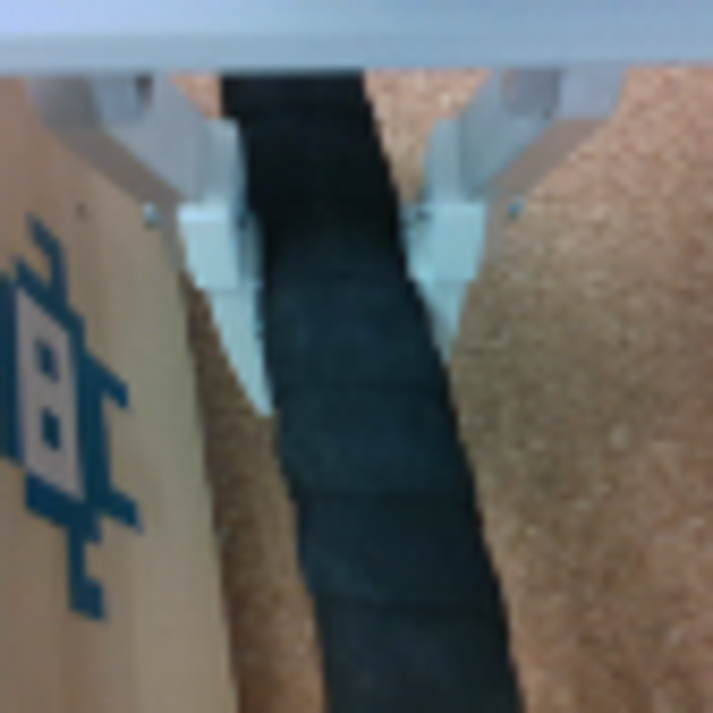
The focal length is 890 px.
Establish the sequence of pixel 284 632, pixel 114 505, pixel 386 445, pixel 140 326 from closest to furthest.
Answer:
pixel 386 445 < pixel 114 505 < pixel 140 326 < pixel 284 632

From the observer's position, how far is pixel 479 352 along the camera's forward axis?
0.993 ft

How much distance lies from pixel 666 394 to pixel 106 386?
0.597 ft

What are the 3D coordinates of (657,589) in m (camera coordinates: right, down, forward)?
(0.086, 0.068, 0.265)

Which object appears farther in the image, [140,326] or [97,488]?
[140,326]

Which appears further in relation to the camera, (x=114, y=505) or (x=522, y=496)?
(x=522, y=496)

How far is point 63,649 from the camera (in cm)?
13.4

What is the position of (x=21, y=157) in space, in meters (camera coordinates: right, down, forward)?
(-0.061, -0.036, 0.161)

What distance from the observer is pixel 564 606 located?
0.876ft

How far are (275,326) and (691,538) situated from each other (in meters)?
0.175

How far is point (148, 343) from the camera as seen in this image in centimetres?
23.1

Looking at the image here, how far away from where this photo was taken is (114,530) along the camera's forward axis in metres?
0.169

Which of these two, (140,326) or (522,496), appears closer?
(140,326)

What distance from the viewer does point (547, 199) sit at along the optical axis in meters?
0.321

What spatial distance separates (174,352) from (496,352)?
108mm

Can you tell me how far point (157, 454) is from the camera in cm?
21.5

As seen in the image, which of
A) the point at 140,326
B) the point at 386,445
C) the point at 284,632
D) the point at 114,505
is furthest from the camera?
the point at 284,632

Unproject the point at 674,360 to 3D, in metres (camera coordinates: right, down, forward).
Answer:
(0.101, 0.001, 0.291)

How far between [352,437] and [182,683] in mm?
88

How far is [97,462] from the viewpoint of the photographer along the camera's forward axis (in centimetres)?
16.8

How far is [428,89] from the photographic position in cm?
34.9

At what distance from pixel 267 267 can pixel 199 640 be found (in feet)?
0.351
